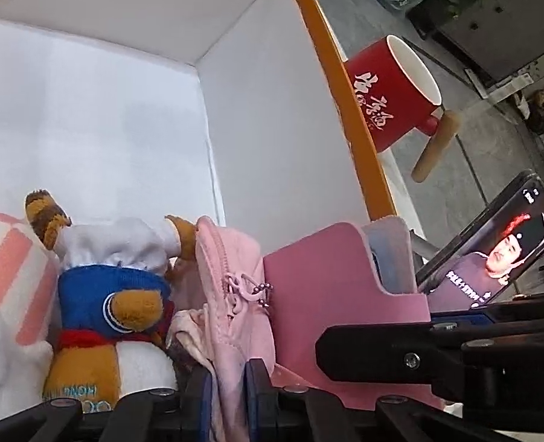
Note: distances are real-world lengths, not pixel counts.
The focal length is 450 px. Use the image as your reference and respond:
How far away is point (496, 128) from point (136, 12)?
2825mm

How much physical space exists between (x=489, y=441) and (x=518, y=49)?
297.5cm

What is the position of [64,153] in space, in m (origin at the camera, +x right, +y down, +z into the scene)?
(-0.107, -0.037, 0.219)

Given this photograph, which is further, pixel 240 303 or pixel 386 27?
pixel 386 27

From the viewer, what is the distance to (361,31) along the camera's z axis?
1676 mm

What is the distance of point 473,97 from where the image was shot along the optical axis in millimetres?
2500

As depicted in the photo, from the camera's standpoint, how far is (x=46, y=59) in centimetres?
23.4

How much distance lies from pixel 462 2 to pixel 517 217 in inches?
87.74

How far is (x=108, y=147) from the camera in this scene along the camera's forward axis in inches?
9.41

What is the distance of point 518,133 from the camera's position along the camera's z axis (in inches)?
123.16

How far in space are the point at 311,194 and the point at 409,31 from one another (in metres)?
2.236

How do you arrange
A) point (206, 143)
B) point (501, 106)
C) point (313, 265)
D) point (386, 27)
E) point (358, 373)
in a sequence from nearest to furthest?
point (358, 373) → point (313, 265) → point (206, 143) → point (386, 27) → point (501, 106)

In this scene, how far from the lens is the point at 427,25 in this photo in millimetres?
2174

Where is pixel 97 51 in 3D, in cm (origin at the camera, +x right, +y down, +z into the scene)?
(-10.9, -11.1, 26.2)

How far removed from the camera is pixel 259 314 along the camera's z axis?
6.58 inches

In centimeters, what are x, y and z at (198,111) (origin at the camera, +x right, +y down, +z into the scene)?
(-4.8, -7.4, 29.7)

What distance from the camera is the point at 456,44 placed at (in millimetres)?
2316

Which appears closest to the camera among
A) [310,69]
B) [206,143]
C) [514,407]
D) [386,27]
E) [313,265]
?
[514,407]

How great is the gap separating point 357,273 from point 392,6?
88.03 inches

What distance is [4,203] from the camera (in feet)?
0.612

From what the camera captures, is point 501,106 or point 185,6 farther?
point 501,106

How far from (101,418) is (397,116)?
0.353 m

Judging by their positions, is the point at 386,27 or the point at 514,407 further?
the point at 386,27
